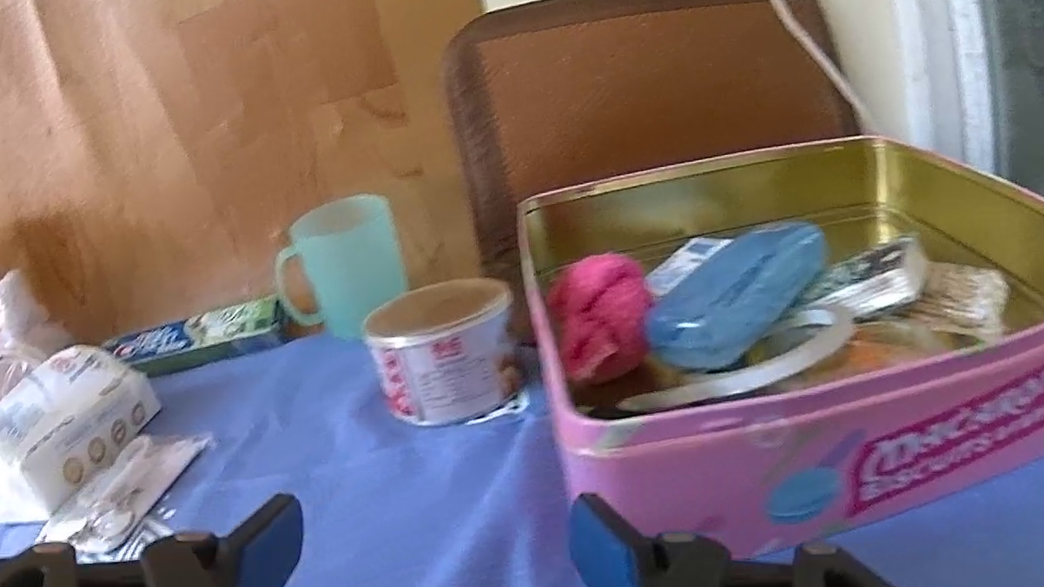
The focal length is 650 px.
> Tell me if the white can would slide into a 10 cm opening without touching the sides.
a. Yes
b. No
a
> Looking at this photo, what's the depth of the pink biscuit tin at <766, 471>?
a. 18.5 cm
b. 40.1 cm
a
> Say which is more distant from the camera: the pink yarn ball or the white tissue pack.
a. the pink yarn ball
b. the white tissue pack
b
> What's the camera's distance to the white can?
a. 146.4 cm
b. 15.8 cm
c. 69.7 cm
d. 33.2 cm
d
